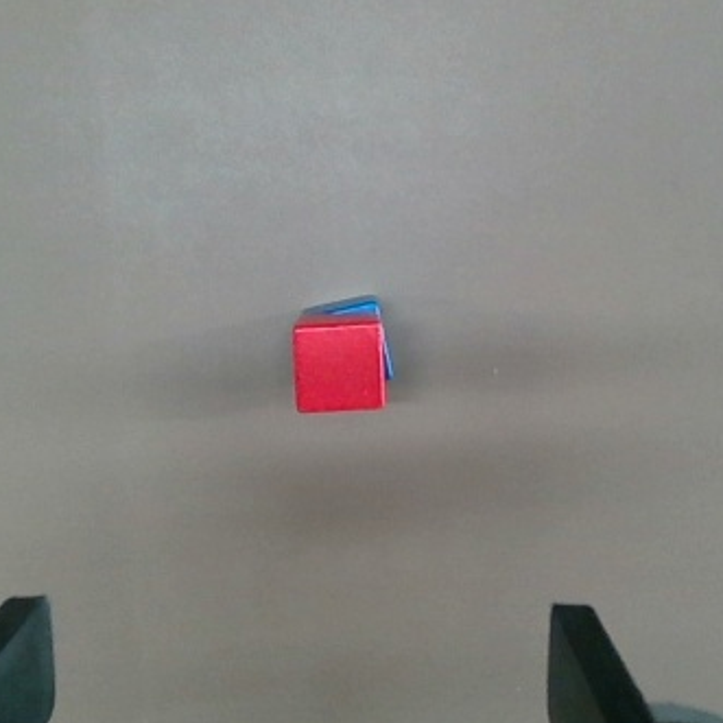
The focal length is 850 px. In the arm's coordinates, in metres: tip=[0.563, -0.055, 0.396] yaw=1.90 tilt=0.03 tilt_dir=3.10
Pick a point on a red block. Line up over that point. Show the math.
Red block: at (341, 376)
Going straight down, the gripper lands at: (332, 376)
Error right in the image ~ 0.005 m
Error up in the image ~ 0.000 m
Image right, in the arm's axes = (cos(yaw), sin(yaw)) = (cos(1.90), sin(1.90)) = (-0.323, 0.946)
Image up, in the arm's axes = (-sin(yaw), cos(yaw)) = (-0.946, -0.323)
Move = error right * image right + error up * image up = 0.005 * (-0.323, 0.946) + 0.000 * (-0.946, -0.323) = (-0.002, 0.005) m
Goal = tip + move = (0.563, -0.055) + (-0.002, 0.005) = (0.561, -0.050) m
Distance to move = sqrt((-0.002)**2 + 0.005**2) = 0.005 m
Already lined up (within 0.02 m)? 0.005 < 0.02, so yes
